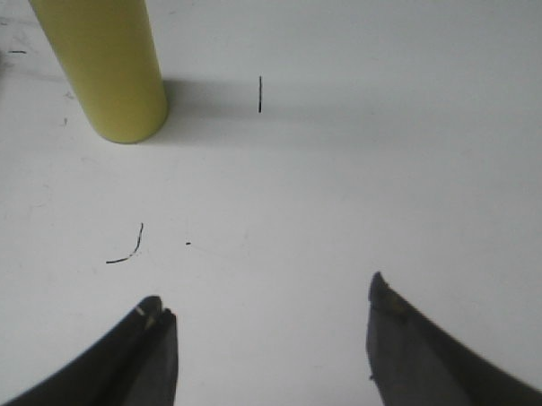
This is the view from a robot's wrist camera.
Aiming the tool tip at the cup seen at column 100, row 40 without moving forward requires 3.7 inches left and 2.7 inches up.
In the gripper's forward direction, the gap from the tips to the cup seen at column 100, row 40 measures 6.7 inches.
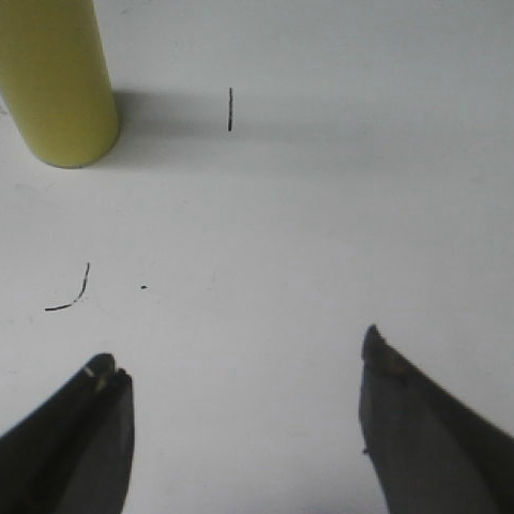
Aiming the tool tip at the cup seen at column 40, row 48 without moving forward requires 3.8 inches left and 2.7 inches up.
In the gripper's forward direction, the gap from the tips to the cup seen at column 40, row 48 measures 6.7 inches.
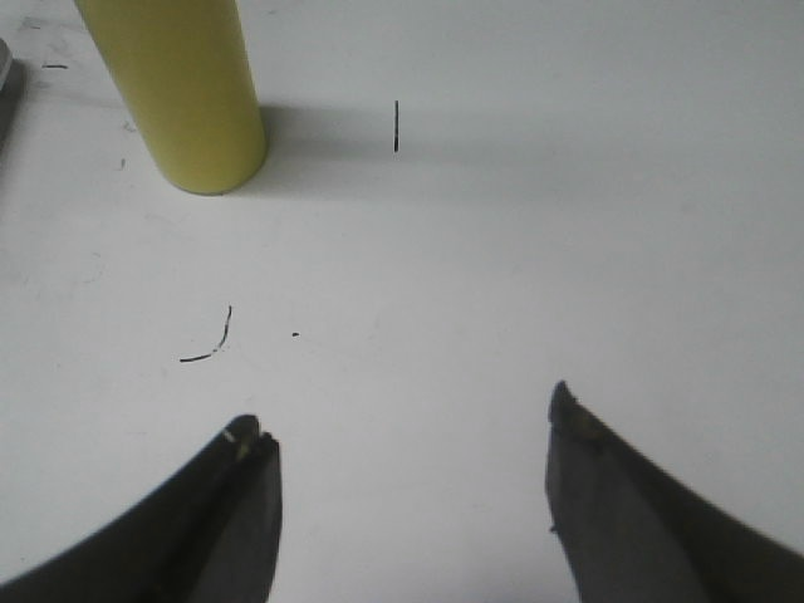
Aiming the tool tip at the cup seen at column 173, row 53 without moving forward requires 3.7 inches left and 2.8 inches up.
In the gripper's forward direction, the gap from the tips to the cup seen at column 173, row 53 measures 6.7 inches.
